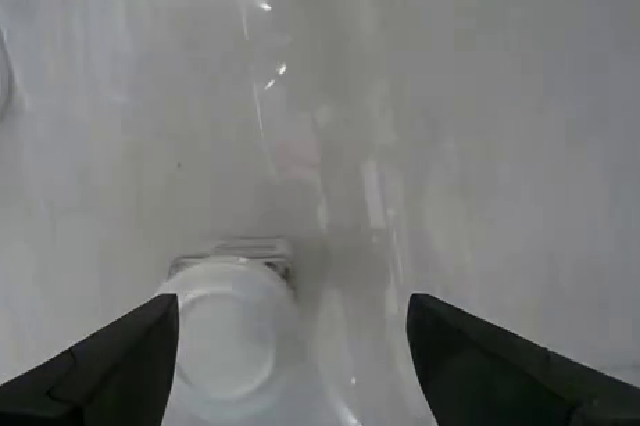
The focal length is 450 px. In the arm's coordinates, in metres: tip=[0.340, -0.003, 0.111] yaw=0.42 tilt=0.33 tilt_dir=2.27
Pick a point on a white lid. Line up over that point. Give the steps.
White lid: at (228, 333)
Going straight down, the gripper lands at: (300, 268)
Gap right in the image ≈ -0.021 m
Gap up in the image ≈ -0.009 m
Image right, in the arm's axes = (cos(yaw), sin(yaw)) = (cos(0.42), sin(0.42)) = (0.913, 0.408)
Image up, in the arm's axes = (-sin(yaw), cos(yaw)) = (-0.408, 0.913)
Move = gap right × image right + gap up × image up = -0.021 × (0.913, 0.408) + (-0.009) × (-0.408, 0.913) = (-0.016, -0.017) m
Goal = tip + move = (0.340, -0.003) + (-0.016, -0.017) = (0.324, -0.020) m
Length of the move = √((-0.016)² + (-0.017)²) = 0.023 m
Lined up to begin with (within 0.02 m)? 0.023 ≥ 0.02, so no
